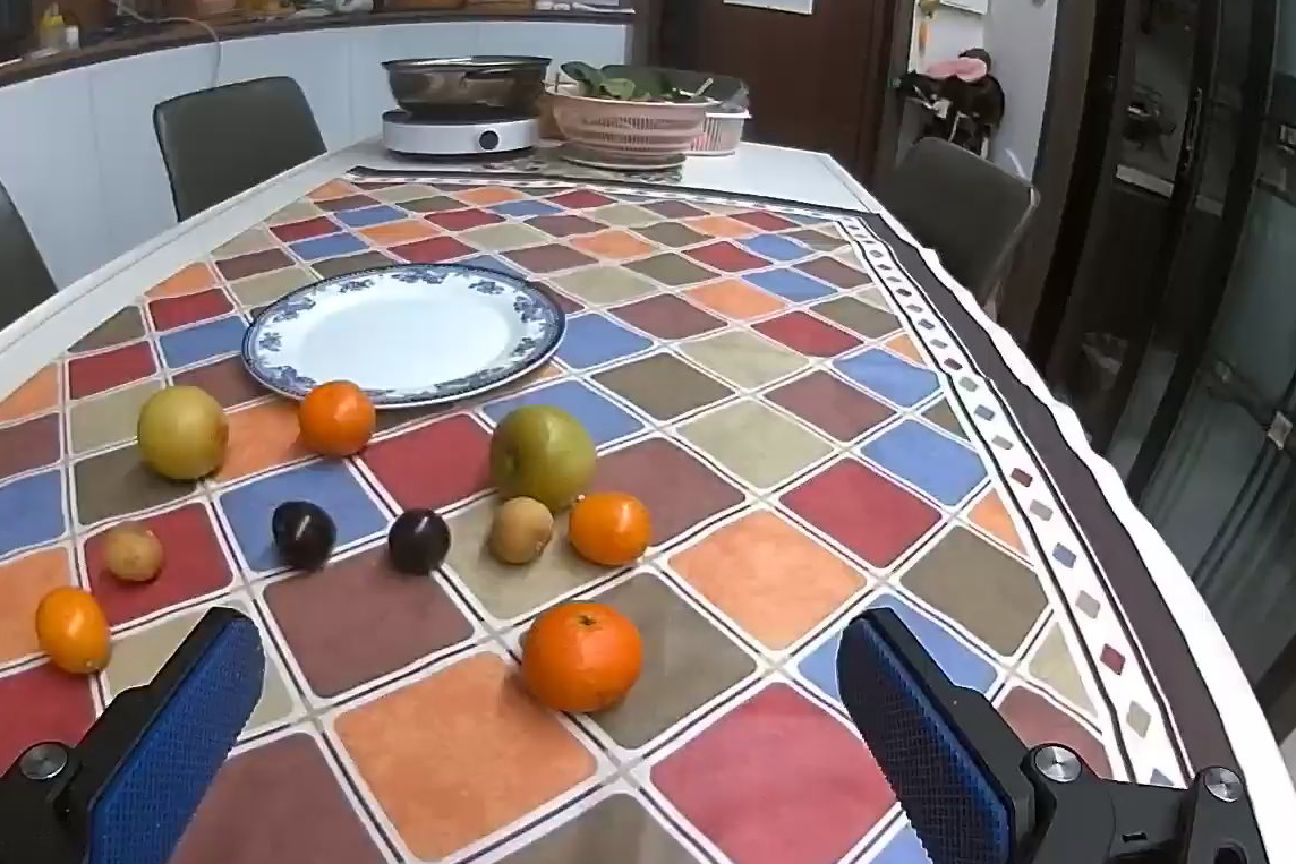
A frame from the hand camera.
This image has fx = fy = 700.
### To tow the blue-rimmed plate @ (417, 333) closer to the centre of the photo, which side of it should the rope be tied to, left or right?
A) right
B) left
A

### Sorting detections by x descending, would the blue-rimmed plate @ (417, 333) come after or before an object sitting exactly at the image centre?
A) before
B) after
B

